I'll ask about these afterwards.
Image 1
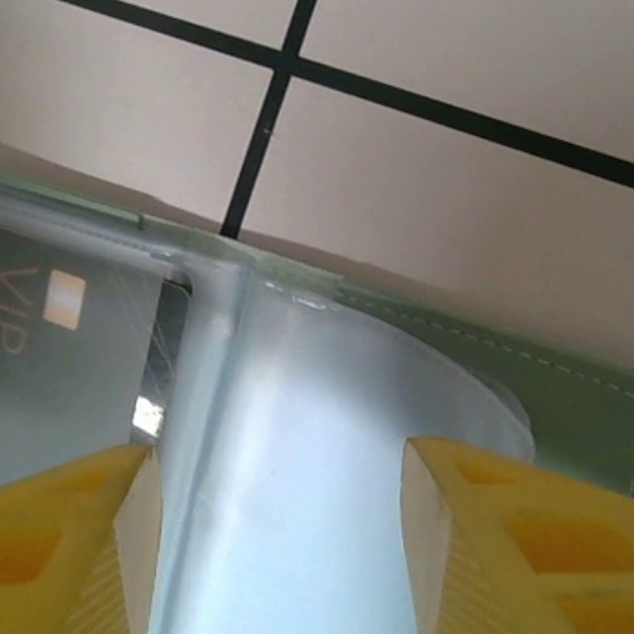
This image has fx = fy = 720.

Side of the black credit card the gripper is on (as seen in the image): right
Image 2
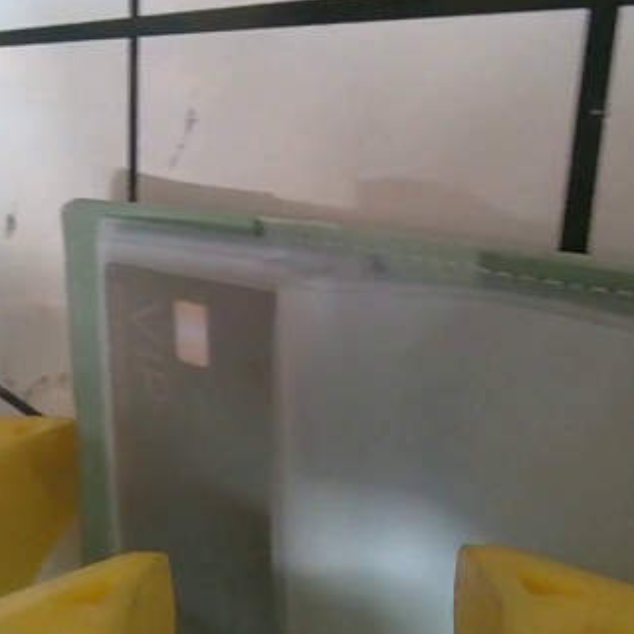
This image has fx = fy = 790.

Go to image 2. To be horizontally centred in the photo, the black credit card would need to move right.
